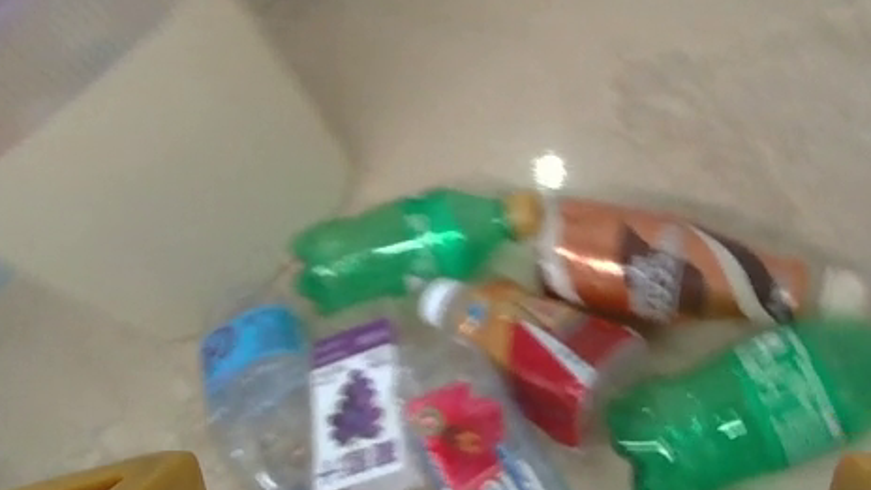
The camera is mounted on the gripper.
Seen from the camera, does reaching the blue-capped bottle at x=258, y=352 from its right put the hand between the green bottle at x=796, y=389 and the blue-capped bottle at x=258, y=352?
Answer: Yes
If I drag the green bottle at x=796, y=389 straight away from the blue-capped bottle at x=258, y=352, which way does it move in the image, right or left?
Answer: Right
